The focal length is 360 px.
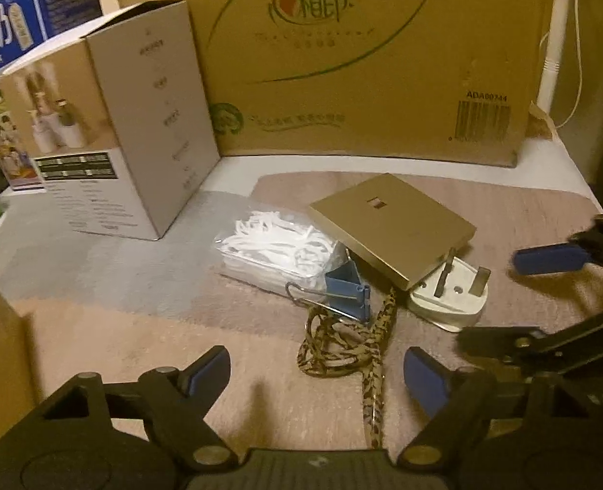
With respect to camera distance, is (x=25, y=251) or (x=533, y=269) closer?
(x=533, y=269)

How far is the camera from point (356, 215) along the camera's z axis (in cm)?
23.5

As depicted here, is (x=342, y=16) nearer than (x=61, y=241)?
Yes

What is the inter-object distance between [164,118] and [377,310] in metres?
0.225

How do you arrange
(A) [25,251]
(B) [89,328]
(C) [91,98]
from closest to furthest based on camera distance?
(C) [91,98] < (B) [89,328] < (A) [25,251]

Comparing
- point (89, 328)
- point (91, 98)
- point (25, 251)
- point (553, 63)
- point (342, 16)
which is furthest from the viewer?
point (553, 63)

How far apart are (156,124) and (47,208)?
0.222m

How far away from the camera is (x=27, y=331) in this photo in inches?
9.12

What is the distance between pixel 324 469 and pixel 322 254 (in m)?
0.177

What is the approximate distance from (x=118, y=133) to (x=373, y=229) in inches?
7.45

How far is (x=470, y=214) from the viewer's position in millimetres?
281

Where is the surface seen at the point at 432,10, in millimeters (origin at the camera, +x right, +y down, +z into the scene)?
(104, -195, 238)

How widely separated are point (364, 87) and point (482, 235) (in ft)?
0.544

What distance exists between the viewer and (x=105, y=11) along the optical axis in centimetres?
31.1

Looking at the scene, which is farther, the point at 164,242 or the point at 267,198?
the point at 267,198

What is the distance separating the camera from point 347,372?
7.59 inches

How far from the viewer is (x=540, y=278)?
225 millimetres

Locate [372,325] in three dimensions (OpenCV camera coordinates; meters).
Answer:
(0.043, 0.048, 0.211)

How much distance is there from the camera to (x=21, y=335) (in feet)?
0.728

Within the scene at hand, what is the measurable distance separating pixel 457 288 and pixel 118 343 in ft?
0.747

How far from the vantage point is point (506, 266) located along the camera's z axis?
238 millimetres

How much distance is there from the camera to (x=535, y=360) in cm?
13.5

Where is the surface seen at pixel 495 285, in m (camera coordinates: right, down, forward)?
(0.136, 0.027, 0.227)
